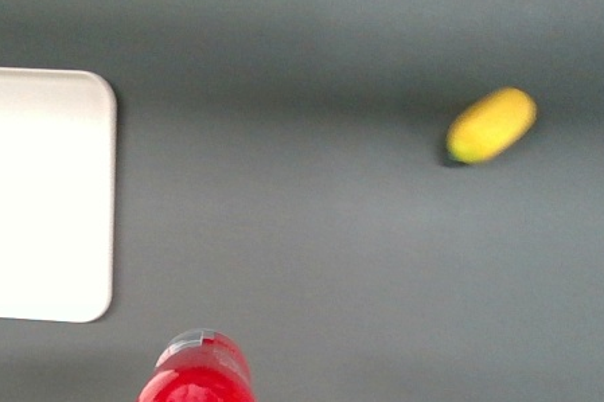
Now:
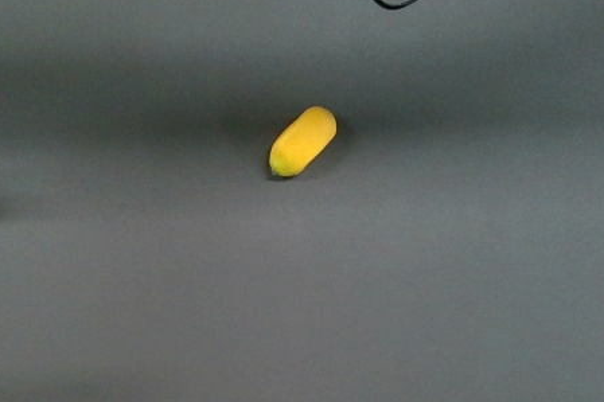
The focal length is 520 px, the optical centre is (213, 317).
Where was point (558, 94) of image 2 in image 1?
out of view
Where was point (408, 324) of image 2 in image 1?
[575, 333]
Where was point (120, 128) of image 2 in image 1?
[292, 99]
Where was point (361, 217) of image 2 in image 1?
[539, 213]
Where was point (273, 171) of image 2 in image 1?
[450, 156]
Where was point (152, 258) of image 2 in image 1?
[310, 242]
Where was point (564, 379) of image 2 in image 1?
out of view
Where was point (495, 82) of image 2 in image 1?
out of view
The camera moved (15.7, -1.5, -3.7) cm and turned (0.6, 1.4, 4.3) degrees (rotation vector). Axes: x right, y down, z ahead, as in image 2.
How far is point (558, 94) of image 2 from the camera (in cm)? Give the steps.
Match in image 1: out of view, so can't triangulate
Estimated depth ~ 58.2 cm
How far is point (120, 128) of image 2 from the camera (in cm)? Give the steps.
Match in image 1: (292, 99)
Lens distortion: small
Corrected for the turn = (292, 99) rotated by (-0.6, -1.4, -4.3) degrees = (263, 101)
Shift in x = 263 - 120 = 143 px
Pixels from centre = 263 - 213 = 50 px
Depth = (focal length * move right - pixels from centre * move ahead) / shift = (520 * 15.7 - 50 * (-3.7)) / 143 = (8164 - (-185)) / 143 = 8349 / 143 = 58.4 cm
